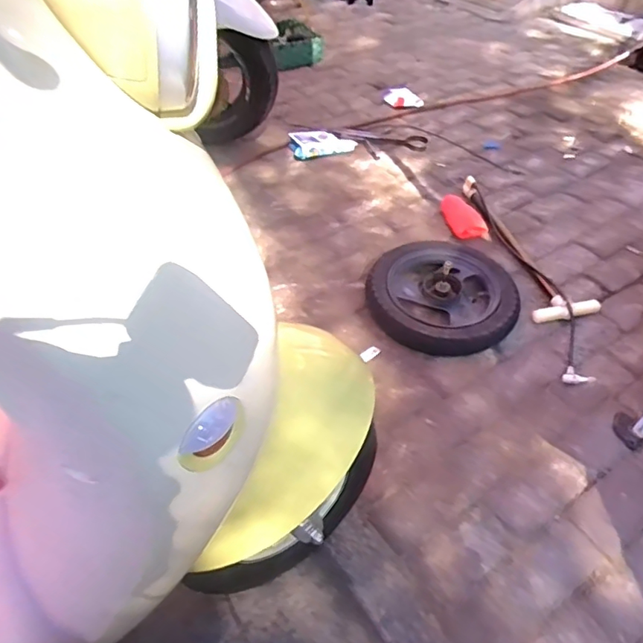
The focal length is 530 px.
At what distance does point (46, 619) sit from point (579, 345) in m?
1.167

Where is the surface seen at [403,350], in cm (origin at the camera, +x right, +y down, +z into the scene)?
(19.3, 6.7, 125.0)

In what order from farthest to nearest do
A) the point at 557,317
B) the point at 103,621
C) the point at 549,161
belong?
the point at 549,161, the point at 557,317, the point at 103,621

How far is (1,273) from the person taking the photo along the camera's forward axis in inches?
10.85

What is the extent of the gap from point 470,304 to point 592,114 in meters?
1.379

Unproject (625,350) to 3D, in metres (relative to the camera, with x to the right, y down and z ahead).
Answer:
(0.716, 0.069, 1.257)

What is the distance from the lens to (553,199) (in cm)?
173.0

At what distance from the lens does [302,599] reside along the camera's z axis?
0.856m

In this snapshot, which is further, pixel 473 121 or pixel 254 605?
pixel 473 121

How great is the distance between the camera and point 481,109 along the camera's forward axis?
2.217 metres

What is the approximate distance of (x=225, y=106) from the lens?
5.665ft

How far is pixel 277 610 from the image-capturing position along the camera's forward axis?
84.1 cm

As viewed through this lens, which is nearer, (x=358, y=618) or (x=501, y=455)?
(x=358, y=618)

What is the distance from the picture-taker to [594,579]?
88.4 centimetres

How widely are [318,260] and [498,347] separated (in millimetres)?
530

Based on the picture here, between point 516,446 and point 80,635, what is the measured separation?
81.5cm

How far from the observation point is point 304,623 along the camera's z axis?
835mm

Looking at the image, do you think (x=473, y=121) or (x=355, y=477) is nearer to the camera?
(x=355, y=477)

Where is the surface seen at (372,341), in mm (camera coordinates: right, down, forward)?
(120, 46, 1253)

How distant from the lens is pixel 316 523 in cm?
73.2

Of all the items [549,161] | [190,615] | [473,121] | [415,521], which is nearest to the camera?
[190,615]

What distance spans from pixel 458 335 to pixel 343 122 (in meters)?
1.217

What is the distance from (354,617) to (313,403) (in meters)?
0.430
